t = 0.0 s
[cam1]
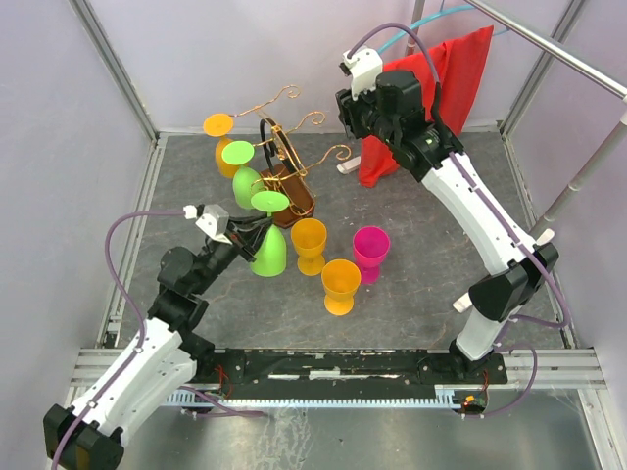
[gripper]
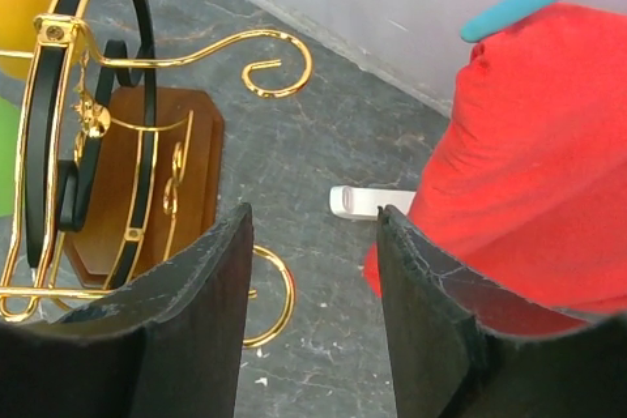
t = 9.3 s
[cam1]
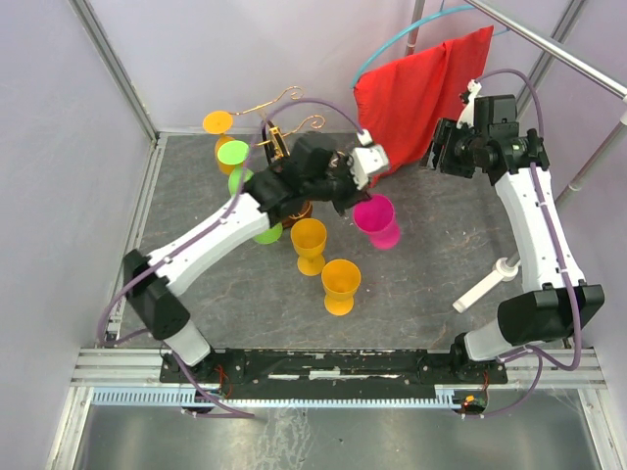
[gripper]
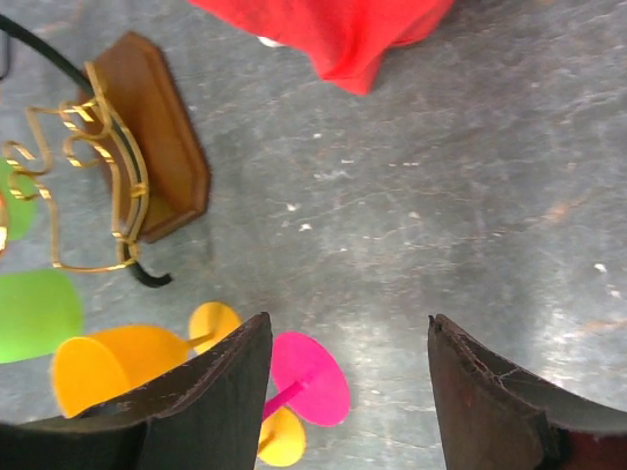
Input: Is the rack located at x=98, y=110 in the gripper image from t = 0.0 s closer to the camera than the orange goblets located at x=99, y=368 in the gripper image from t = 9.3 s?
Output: yes
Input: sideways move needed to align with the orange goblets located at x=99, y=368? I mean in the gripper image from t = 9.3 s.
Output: left 22.5 centimetres
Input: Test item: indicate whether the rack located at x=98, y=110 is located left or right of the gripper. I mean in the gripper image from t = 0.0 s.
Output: left
